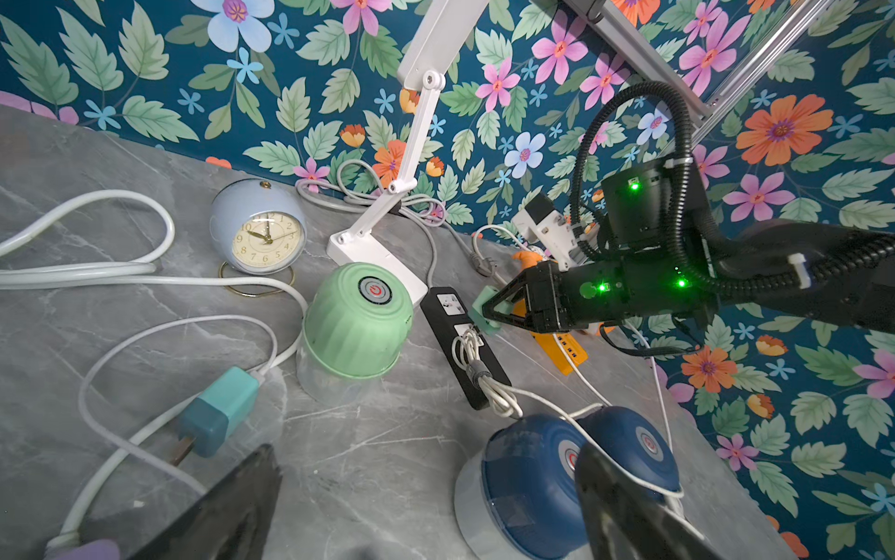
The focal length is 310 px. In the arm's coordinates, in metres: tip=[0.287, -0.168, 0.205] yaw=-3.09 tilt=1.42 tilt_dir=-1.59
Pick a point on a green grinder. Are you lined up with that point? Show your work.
Green grinder: pixel (357, 330)
Going straight down, the gripper lands: below the picture
Error right in the picture ≈ -0.018 m
Error up in the picture ≈ 0.122 m
Picture right, in the arm's axes = (cos(yaw), sin(yaw)) = (cos(-3.09), sin(-3.09)) = (-0.999, -0.052)
Picture up, in the arm's axes = (-sin(yaw), cos(yaw)) = (0.052, -0.999)
Move = error right * picture right + error up * picture up = -0.018 * (-0.999, -0.052) + 0.122 * (0.052, -0.999) = (0.024, -0.121) m
Goal = tip + move = (0.287, -0.168) + (0.024, -0.121) = (0.311, -0.289) m
Distance to move = sqrt(0.024^2 + (-0.121)^2) = 0.123 m
Lined up (within 0.02 m)? 0.123 >= 0.02, so no
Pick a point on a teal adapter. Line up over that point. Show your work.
Teal adapter: pixel (218, 412)
Going straight down, the gripper lands: below the picture
Error right in the picture ≈ -0.085 m
Error up in the picture ≈ 0.074 m
Picture right, in the arm's axes = (cos(yaw), sin(yaw)) = (cos(-3.09), sin(-3.09)) = (-0.999, -0.052)
Picture up, in the arm's axes = (-sin(yaw), cos(yaw)) = (0.052, -0.999)
Move = error right * picture right + error up * picture up = -0.085 * (-0.999, -0.052) + 0.074 * (0.052, -0.999) = (0.089, -0.070) m
Goal = tip + move = (0.287, -0.168) + (0.089, -0.070) = (0.376, -0.238) m
Distance to move = sqrt(0.089^2 + (-0.070)^2) = 0.113 m
Already lined up (within 0.02 m)? 0.113 >= 0.02, so no
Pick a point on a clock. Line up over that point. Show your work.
Clock: pixel (259, 233)
Going straight down, the gripper lands: below the picture
Error right in the picture ≈ -0.128 m
Error up in the picture ≈ 0.222 m
Picture right, in the arm's axes = (cos(yaw), sin(yaw)) = (cos(-3.09), sin(-3.09)) = (-0.999, -0.052)
Picture up, in the arm's axes = (-sin(yaw), cos(yaw)) = (0.052, -0.999)
Move = error right * picture right + error up * picture up = -0.128 * (-0.999, -0.052) + 0.222 * (0.052, -0.999) = (0.139, -0.215) m
Goal = tip + move = (0.287, -0.168) + (0.139, -0.215) = (0.426, -0.383) m
Distance to move = sqrt(0.139^2 + (-0.215)^2) = 0.256 m
Already lined up (within 0.02 m)? 0.256 >= 0.02, so no
